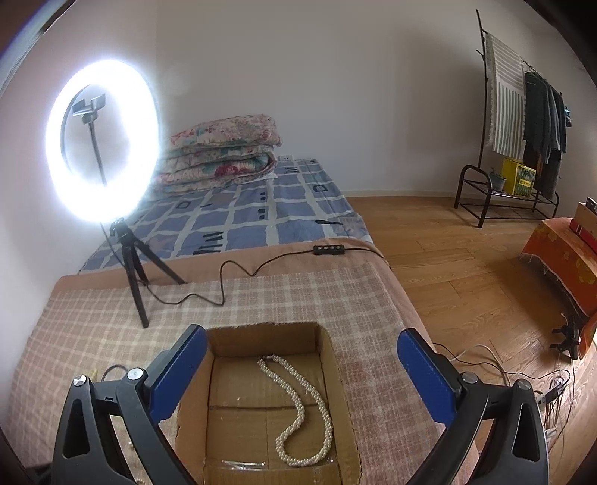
The z-distance from the camera to point [240, 92] is 113.1 centimeters.
Seen from the camera, point [174, 380] lies at a depth of 7.2 centimeters.
Measured point to point, point [350, 131] and point [125, 134] are 145.1 centimeters apart.
Looking at point [125, 134] and point [473, 346], the one further back is point [473, 346].
